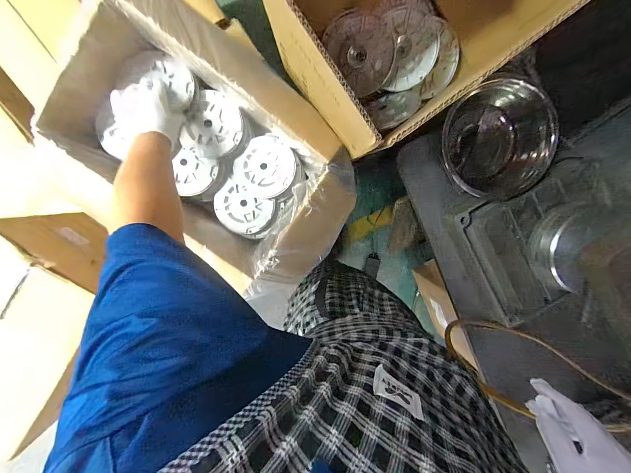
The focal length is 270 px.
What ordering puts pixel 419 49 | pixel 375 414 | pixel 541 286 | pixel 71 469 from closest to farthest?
pixel 71 469, pixel 375 414, pixel 419 49, pixel 541 286

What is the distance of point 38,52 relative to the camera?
2.124 feet

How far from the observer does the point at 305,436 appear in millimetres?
159

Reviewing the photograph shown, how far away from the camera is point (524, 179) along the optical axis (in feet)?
1.784

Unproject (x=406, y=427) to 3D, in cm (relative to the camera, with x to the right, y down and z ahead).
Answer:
(6.6, 13.9, 19.2)

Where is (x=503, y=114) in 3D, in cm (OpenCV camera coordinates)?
(39.6, -25.8, 56.1)

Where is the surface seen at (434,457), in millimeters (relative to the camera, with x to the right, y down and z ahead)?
(81, 151, 181)

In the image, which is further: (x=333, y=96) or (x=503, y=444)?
(x=333, y=96)

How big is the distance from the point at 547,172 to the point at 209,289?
670 millimetres

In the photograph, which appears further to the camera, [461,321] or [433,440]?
[461,321]

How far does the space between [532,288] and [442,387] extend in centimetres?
43.5

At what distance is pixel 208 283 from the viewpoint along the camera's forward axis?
0.268m

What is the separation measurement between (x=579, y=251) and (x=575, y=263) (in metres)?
0.022

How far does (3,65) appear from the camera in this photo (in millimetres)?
623

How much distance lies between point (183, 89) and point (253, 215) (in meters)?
0.279

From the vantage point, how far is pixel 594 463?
0.268 m

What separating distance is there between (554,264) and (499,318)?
6.98 inches

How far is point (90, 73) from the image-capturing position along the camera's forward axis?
0.456 metres

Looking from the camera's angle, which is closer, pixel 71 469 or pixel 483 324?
pixel 71 469

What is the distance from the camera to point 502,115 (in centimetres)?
56.2

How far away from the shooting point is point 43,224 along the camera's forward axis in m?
0.522

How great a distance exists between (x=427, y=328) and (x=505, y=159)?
3.395 ft

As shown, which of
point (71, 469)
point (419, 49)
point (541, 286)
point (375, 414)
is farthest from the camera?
point (541, 286)
